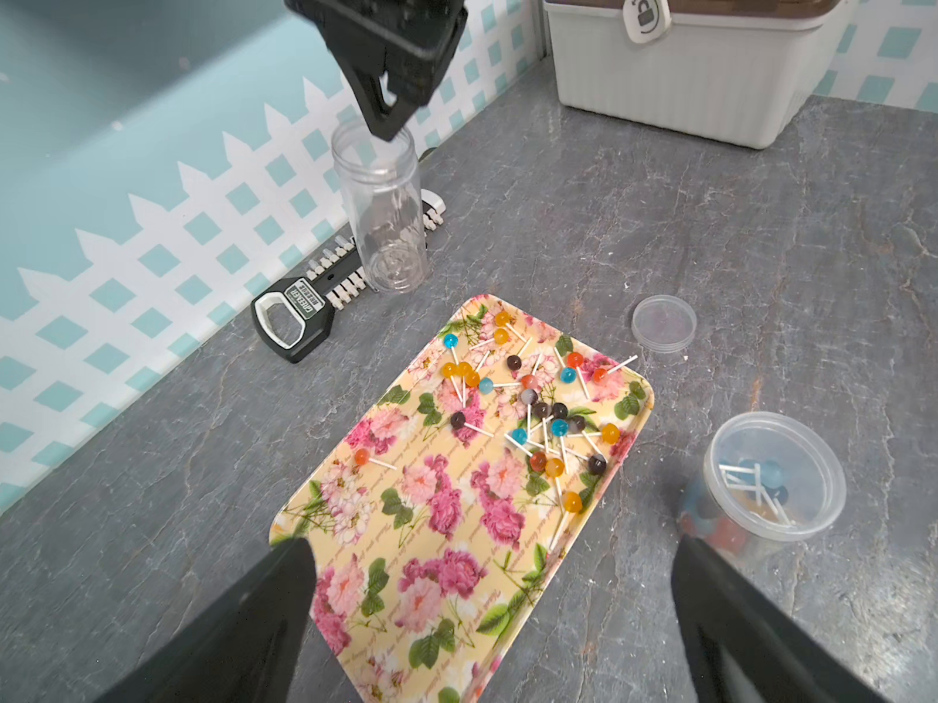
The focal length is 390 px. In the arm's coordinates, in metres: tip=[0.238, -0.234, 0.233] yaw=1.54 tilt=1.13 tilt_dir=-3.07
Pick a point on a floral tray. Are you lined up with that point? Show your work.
Floral tray: pixel (430, 538)
Where the gripper would land if lowered straight down: (558, 624)
Offset right in the picture ≈ -0.096 m
Offset up in the picture ≈ 0.055 m
Picture right, in the arm's axes = (cos(yaw), sin(yaw)) = (cos(1.54), sin(1.54)) = (0.031, 1.000)
Picture up, in the arm's axes = (-sin(yaw), cos(yaw)) = (-1.000, 0.031)
Move = offset right × picture right + offset up × picture up = -0.096 × (0.031, 1.000) + 0.055 × (-1.000, 0.031) = (-0.058, -0.094) m
Target = tip + move = (0.238, -0.234) + (-0.058, -0.094) = (0.180, -0.328) m
Distance to move = √((-0.058)² + (-0.094)²) = 0.110 m
Lined up (within 0.02 m)? 0.110 ≥ 0.02, so no
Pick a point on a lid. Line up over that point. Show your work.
Lid: pixel (664, 320)
Where the gripper would land if lowered straight down: (558, 624)
Offset right in the picture ≈ 0.125 m
Offset up in the picture ≈ 0.221 m
Picture right, in the arm's axes = (cos(yaw), sin(yaw)) = (cos(1.54), sin(1.54)) = (0.031, 1.000)
Picture up, in the arm's axes = (-sin(yaw), cos(yaw)) = (-1.000, 0.031)
Move = offset right × picture right + offset up × picture up = 0.125 × (0.031, 1.000) + 0.221 × (-1.000, 0.031) = (-0.217, 0.132) m
Target = tip + move = (0.238, -0.234) + (-0.217, 0.132) = (0.021, -0.102) m
Distance to move = √((-0.217)² + 0.132²) = 0.254 m
Already lined up (within 0.02 m)? 0.254 ≥ 0.02, so no
